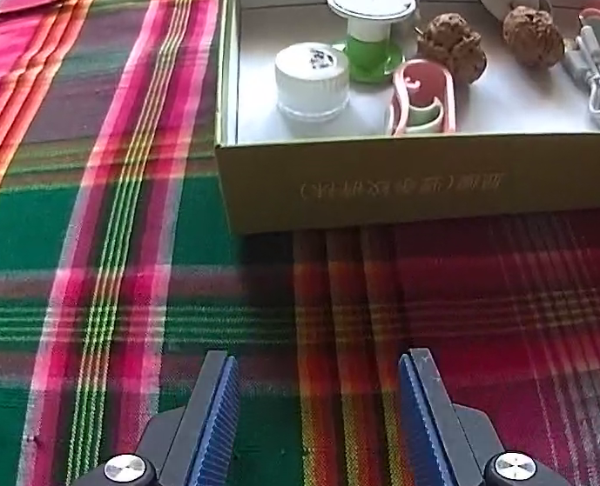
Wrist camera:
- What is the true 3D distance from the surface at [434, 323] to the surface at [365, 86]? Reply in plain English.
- Looks like 10.4 cm.
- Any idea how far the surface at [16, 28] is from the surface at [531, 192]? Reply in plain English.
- It comes to 28.0 cm.
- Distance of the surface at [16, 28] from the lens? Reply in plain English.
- Its depth is about 26.1 cm.
